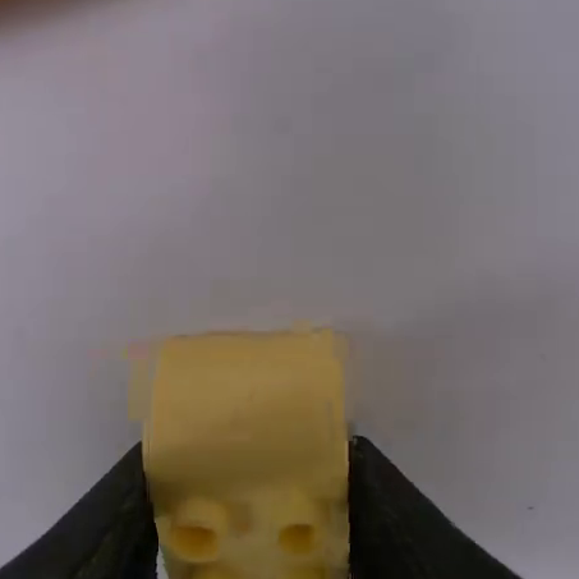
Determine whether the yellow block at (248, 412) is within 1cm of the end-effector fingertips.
No.

